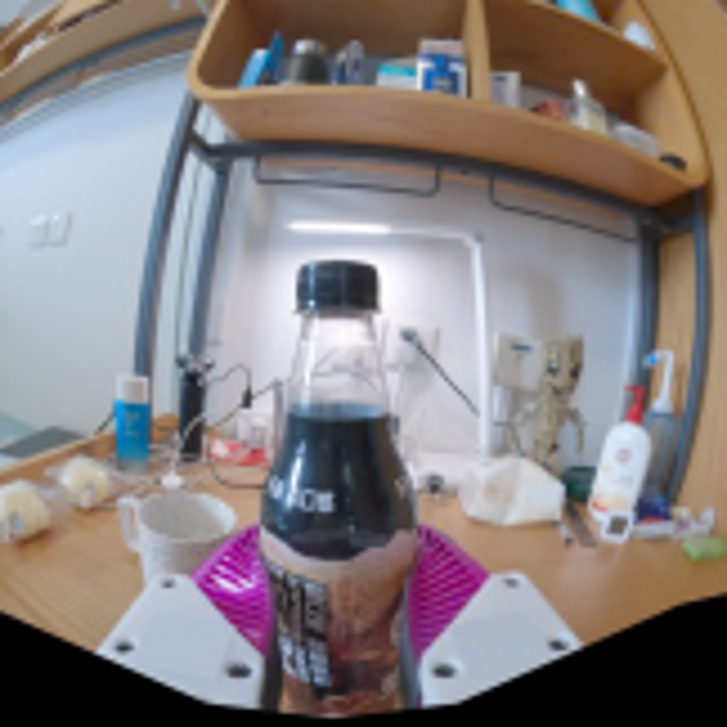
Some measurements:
### Estimate the distance from the camera to the dark bottle at (338, 491). (in m) Roughly is fine.
Estimated at 0.10 meters.

### Determine whether the wooden shelf at (437, 132) is located at a distance greater than 0.64 meters from the camera.
nope

### Say the depth of the surface at (581, 159). (in m) Roughly is fine.
Looks like 0.46 meters.

### The wooden shelf at (437, 132) to the dark bottle at (338, 491), how far? (in m) Roughly is fine.
0.55 meters

